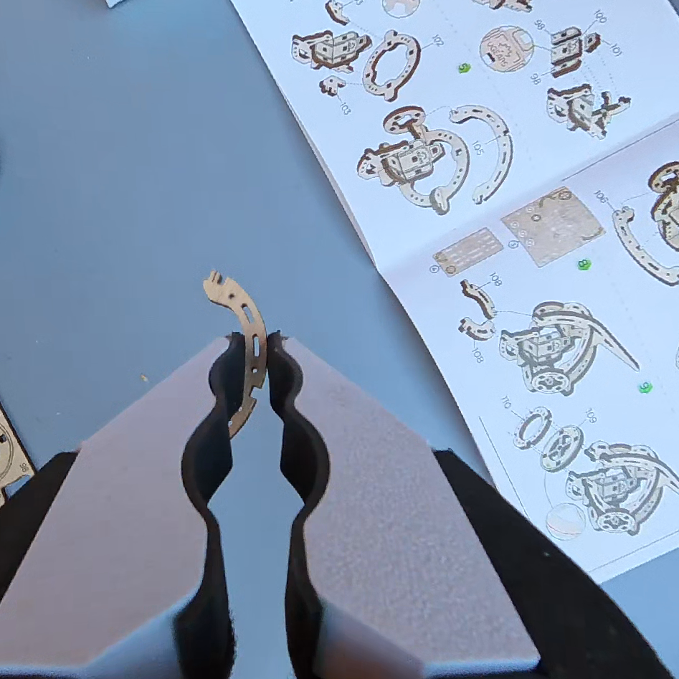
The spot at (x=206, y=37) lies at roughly 253 mm from the camera.
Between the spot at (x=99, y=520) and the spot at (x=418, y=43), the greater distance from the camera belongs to the spot at (x=418, y=43).
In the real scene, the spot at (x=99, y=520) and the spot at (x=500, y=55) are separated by 236 mm, point to point.
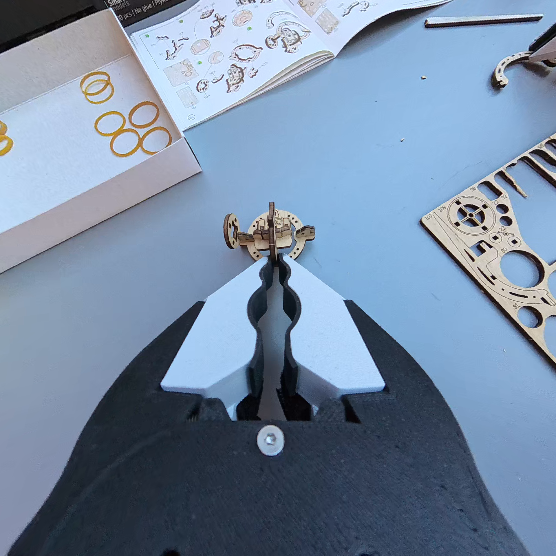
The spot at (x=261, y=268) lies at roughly 118 mm from the camera.
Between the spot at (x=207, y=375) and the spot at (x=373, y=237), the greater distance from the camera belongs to the spot at (x=373, y=237).
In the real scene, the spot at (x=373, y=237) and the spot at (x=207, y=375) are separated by 141 mm, point to point.
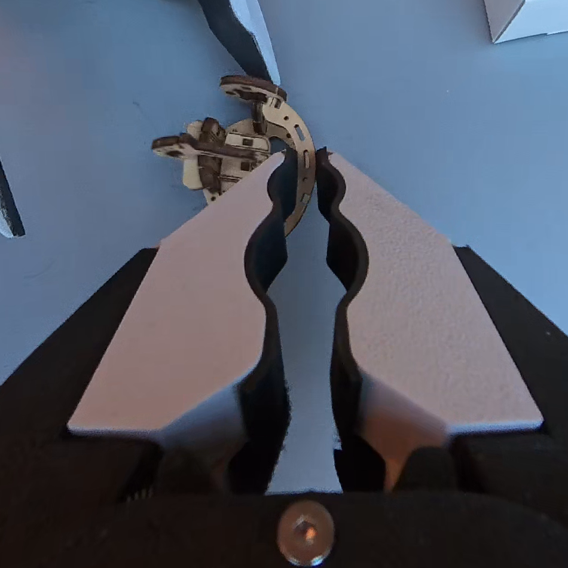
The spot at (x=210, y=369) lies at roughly 76 mm from the camera.
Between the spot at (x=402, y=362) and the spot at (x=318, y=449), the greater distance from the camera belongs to the spot at (x=318, y=449).
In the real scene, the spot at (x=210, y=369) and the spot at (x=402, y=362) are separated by 29 mm, point to point.
